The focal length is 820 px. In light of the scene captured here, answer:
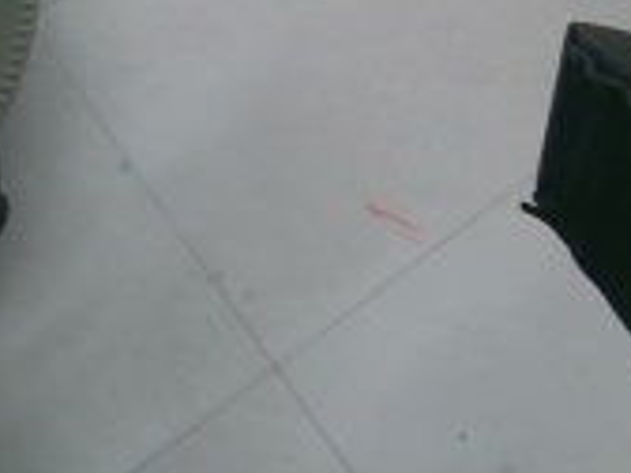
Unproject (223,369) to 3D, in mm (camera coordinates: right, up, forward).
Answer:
(-18, -25, 156)

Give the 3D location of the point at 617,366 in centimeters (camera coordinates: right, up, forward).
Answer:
(6.1, -2.6, 17.9)

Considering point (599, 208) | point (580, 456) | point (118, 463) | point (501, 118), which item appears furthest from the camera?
point (501, 118)

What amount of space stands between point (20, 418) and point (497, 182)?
4.40 inches

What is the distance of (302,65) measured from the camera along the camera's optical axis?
18.4 centimetres

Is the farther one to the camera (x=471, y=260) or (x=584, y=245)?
(x=471, y=260)

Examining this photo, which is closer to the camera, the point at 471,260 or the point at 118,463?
the point at 118,463

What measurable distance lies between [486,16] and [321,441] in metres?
0.112

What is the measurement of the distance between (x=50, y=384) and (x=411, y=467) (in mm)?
68

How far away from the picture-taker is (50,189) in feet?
0.516

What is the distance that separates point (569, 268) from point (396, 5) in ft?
0.239

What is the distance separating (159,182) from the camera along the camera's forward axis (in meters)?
0.165

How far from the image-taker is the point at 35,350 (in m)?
0.146

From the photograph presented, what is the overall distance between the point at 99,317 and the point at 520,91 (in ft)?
0.368

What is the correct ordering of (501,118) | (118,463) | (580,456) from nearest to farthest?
(118,463), (580,456), (501,118)

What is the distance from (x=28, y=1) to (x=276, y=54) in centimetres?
5.6

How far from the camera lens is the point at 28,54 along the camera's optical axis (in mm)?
163

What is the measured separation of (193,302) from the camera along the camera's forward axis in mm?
159

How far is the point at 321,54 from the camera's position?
186mm

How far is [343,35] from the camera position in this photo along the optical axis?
190 millimetres

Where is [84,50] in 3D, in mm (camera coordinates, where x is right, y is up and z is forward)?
(-50, 40, 169)

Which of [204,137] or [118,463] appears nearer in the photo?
[118,463]

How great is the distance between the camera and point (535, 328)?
0.177 metres
